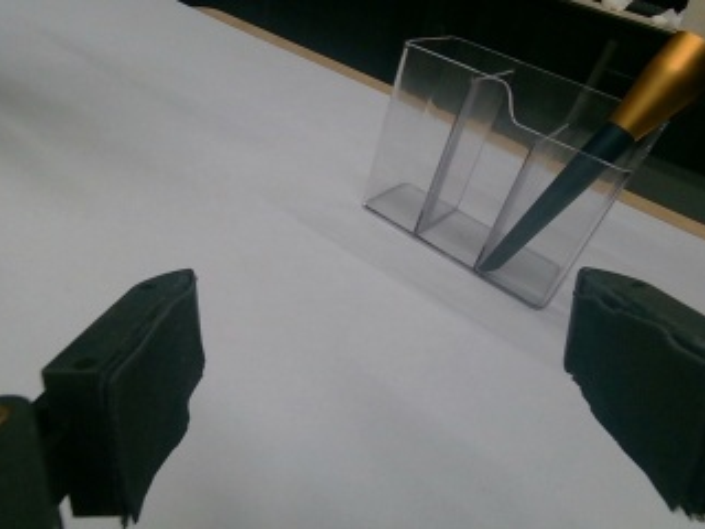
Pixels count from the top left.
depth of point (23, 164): 10.3 inches
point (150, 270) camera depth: 8.6 inches
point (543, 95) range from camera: 10.8 inches
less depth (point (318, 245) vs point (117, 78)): Point (318, 245)
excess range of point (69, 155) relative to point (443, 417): 3.3 inches
